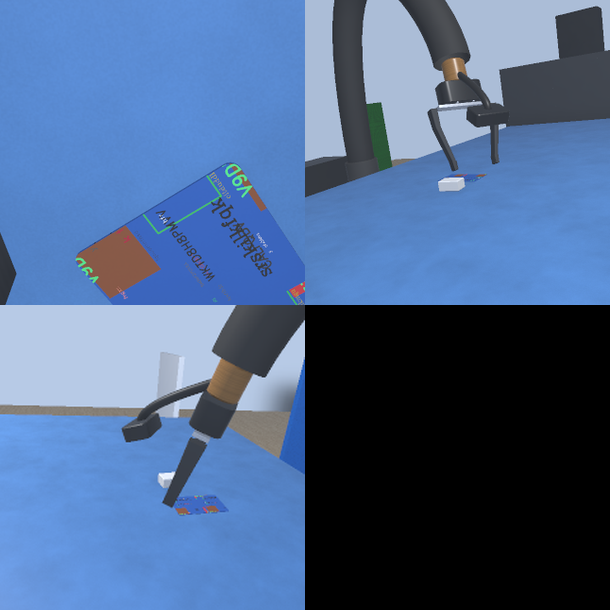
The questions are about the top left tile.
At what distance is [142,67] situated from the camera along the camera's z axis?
10.8 cm

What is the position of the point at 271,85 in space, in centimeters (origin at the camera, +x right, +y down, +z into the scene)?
(3.0, -1.7, 10.9)

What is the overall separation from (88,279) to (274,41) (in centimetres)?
8.4

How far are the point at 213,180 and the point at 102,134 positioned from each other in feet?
0.105

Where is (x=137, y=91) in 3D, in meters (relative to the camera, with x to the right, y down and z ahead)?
(-0.004, -0.015, 0.110)

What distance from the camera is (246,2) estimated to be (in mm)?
102

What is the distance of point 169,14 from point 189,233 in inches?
2.32

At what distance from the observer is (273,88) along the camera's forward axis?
4.29 inches

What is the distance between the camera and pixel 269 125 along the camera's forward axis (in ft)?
0.368

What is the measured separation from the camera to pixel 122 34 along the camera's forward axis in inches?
4.13

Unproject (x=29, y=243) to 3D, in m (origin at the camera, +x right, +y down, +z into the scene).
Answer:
(-0.034, 0.026, 0.126)

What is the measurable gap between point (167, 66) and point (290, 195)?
0.049 metres

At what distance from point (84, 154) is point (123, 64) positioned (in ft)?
0.085

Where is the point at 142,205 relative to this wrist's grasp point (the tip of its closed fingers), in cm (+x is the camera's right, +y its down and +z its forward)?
(-1.1, -0.7, 2.4)

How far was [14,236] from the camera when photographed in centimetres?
12.5

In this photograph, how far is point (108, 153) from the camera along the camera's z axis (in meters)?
0.116

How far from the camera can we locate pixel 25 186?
0.120 m

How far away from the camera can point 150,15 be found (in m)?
0.103

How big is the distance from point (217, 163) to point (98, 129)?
33 mm
